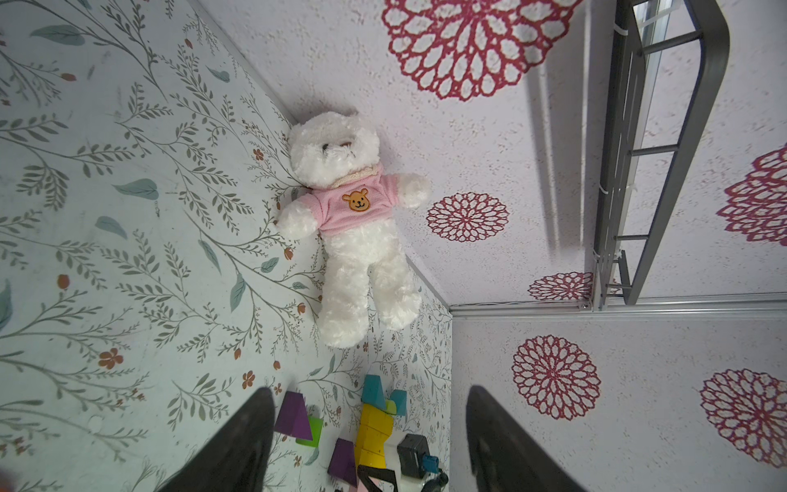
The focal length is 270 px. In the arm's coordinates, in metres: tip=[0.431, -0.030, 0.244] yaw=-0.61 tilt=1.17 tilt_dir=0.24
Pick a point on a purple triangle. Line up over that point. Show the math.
Purple triangle: pixel (293, 431)
Going straight down, the gripper lands at: (123, 363)
Error right in the picture ≈ -0.029 m, ignoring height (the point only appears right of the landing spot because of the viewpoint)
Error up in the picture ≈ -0.003 m
Picture right, in the arm's axes = (cos(yaw), sin(yaw)) = (cos(-0.61), sin(-0.61)) = (0.820, -0.573)
Picture up, in the arm's axes = (-sin(yaw), cos(yaw)) = (0.573, 0.820)
Move = error right * picture right + error up * picture up = -0.029 * (0.820, -0.573) + (-0.003) * (0.573, 0.820) = (-0.025, 0.014) m
Goal = tip + move = (0.431, -0.030) + (-0.025, 0.014) = (0.406, -0.016) m
Distance to move = sqrt((-0.025)^2 + 0.014^2) = 0.029 m
Lined up before the move (within 0.02 m)? 0.029 >= 0.02, so no
